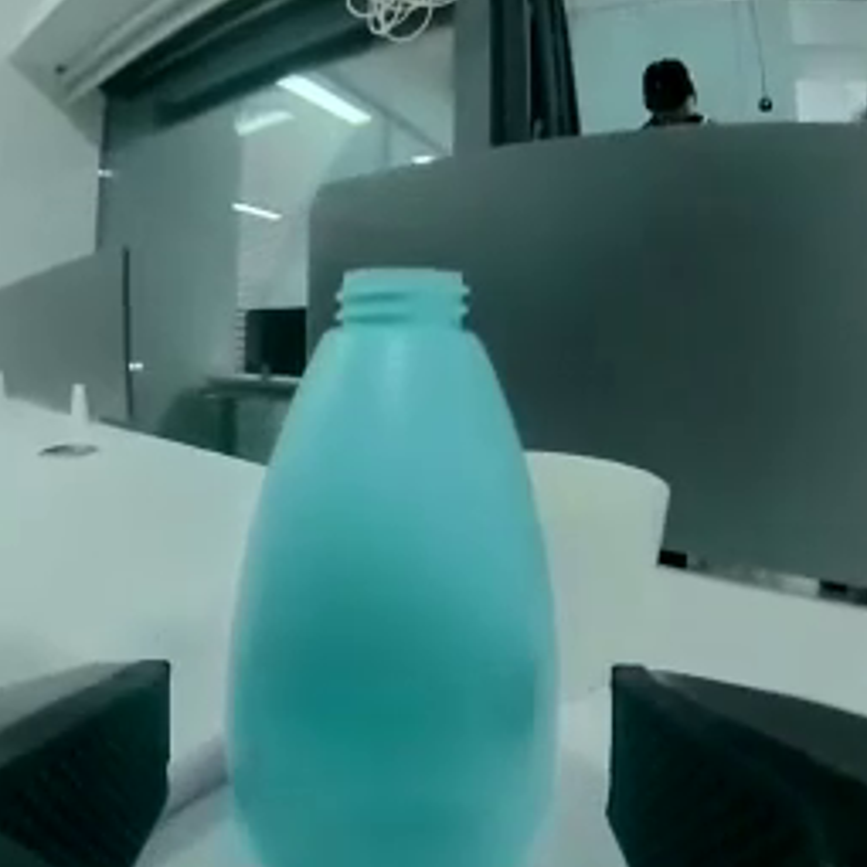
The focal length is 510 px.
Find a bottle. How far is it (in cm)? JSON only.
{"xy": [389, 725], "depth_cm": 7.7}
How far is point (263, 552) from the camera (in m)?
0.091
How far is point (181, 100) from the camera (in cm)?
135.7
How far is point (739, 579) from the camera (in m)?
0.254
